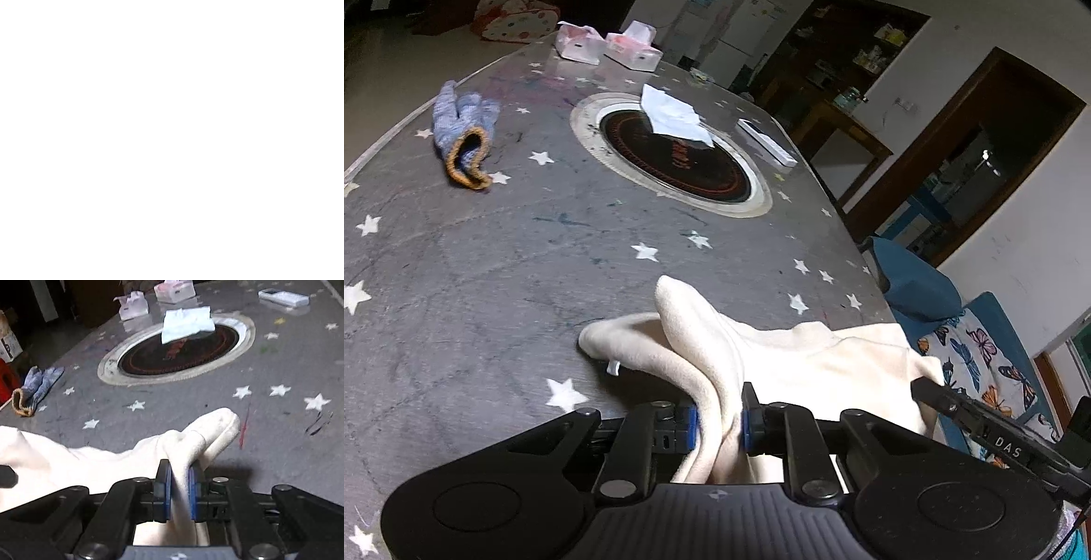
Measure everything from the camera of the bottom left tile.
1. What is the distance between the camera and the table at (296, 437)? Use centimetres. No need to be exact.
Looks like 27 centimetres.
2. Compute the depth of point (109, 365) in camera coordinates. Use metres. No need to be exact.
Roughly 0.56 metres.
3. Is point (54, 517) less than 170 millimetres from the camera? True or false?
true
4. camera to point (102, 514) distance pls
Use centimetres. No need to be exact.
I'd say 7 centimetres.
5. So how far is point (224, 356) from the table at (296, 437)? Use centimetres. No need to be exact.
Looks like 23 centimetres.
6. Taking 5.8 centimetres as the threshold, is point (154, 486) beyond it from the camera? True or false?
true
